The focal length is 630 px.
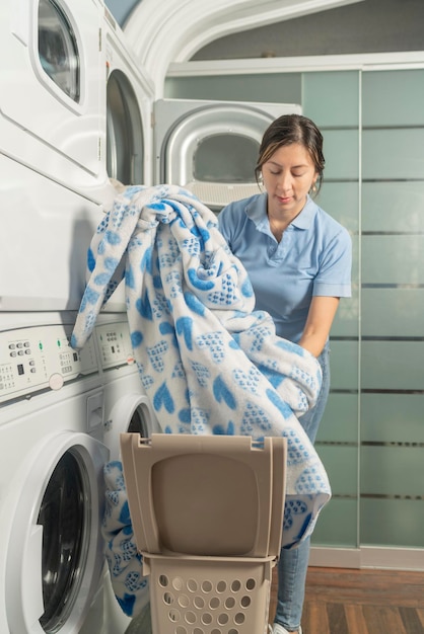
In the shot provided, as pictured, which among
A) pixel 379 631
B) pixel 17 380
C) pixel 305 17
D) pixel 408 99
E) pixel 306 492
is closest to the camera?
pixel 17 380

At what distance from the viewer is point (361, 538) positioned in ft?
8.08

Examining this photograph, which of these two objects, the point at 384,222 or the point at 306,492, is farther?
the point at 384,222

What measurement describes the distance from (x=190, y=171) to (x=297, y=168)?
3.21ft

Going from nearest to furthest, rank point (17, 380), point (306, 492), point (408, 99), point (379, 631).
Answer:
point (17, 380)
point (306, 492)
point (379, 631)
point (408, 99)

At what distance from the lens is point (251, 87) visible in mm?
2510

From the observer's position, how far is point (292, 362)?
3.90ft

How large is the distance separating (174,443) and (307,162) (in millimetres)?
711

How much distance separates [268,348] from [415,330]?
1429mm

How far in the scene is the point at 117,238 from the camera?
1220mm

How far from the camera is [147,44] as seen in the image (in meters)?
2.40

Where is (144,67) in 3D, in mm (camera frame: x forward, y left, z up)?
(2354, 253, 938)

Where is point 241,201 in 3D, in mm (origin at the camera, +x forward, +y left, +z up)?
(1558, -74, 288)

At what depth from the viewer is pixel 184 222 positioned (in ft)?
4.11

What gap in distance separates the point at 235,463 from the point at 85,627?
1.75 feet

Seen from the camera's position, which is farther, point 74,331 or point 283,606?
point 283,606

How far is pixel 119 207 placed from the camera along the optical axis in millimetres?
1246

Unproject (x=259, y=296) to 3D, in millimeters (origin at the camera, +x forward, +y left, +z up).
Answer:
(1495, -112, 50)

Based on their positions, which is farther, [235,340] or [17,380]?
[235,340]

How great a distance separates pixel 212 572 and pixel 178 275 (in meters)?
0.54

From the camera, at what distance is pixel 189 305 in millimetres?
1198

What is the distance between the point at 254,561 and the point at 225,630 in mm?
136

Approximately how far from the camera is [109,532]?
1.28 metres
